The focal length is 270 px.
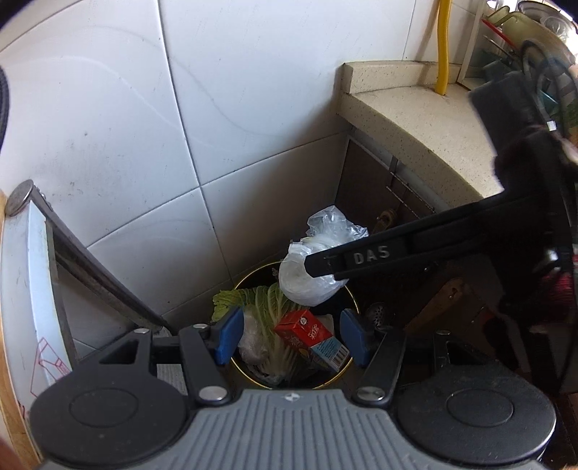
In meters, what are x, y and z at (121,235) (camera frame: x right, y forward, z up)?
(-0.196, 0.261, 0.021)

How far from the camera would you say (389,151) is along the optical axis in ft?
0.957

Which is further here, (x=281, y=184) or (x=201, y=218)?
(x=281, y=184)

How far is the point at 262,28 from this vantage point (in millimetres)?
178

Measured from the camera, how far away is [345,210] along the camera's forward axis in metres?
0.470

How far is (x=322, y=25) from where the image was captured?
0.670 ft

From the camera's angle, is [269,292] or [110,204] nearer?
[110,204]

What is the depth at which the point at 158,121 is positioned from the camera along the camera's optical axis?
0.198 meters

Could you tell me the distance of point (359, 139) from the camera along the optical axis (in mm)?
350

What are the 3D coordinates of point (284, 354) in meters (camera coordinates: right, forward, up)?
(-0.014, 0.424, -0.167)

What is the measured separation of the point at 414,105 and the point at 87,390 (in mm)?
405

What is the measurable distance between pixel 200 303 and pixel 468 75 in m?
0.740

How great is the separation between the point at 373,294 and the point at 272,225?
0.232m

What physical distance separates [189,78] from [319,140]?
0.688 feet

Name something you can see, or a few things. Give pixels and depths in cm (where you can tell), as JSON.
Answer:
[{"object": "dark cabinet", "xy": [368, 188], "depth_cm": 38.6}, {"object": "bag", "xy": [308, 290]}, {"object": "metal bar", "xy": [101, 278], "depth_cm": 25.1}, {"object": "speckled stone counter", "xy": [415, 115], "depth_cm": 28.0}]

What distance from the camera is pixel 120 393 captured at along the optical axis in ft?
0.171

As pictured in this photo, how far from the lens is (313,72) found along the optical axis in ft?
0.831

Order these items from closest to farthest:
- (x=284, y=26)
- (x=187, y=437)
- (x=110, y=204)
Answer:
(x=187, y=437)
(x=284, y=26)
(x=110, y=204)
